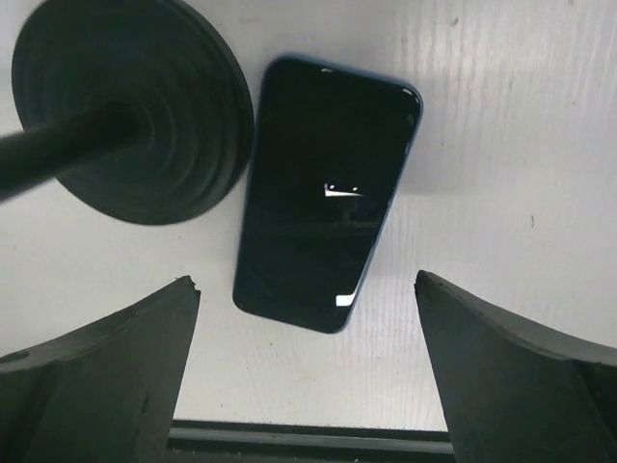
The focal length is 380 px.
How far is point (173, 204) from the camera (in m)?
0.196
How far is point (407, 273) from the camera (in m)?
0.211
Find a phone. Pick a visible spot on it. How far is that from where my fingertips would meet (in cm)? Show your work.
Where the fingertips would meet: pixel (306, 281), depth ≈ 14.9 cm
Phone: pixel (337, 127), depth ≈ 17.4 cm
Forward = object depth − fingertip depth = 17.4 − 14.9 = 2.5 cm
Right of the fingertips ≈ 1.4 cm
Down from the fingertips ≈ -6.8 cm
Straight-line distance = √(forward² + right² + down²) = √(2.5² + 1.4² + (-6.8)²) = 7.4 cm
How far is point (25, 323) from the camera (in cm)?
26.9
